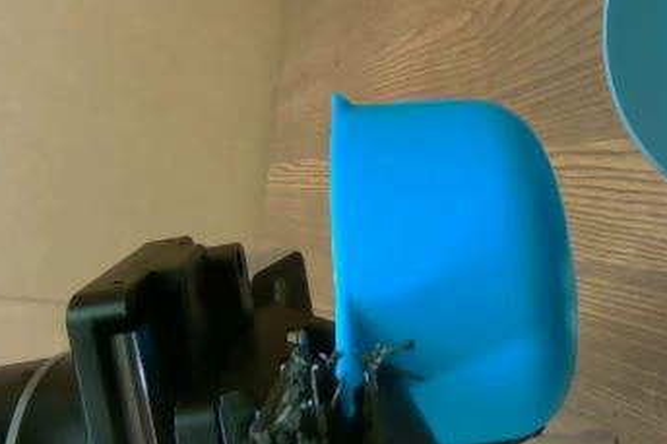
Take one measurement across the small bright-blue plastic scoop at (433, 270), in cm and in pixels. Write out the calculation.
Actual size ≈ 4.5 cm
Opposite edges: (335, 274), (570, 265)
Size in the image = √((570 - 335)² + (274 - 265)²) = 235 px
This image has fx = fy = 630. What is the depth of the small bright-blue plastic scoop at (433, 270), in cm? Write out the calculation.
Distance from the camera = focal length · actual size / size in the image = 630 · 4.5 / 235 = 12.1 cm
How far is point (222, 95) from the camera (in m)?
0.87
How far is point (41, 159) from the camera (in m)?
0.74
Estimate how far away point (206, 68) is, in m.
0.86
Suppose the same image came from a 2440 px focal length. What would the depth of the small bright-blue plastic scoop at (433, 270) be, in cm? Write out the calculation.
Distance from the camera = focal length · actual size / size in the image = 2440 · 4.5 / 235 = 46.7 cm
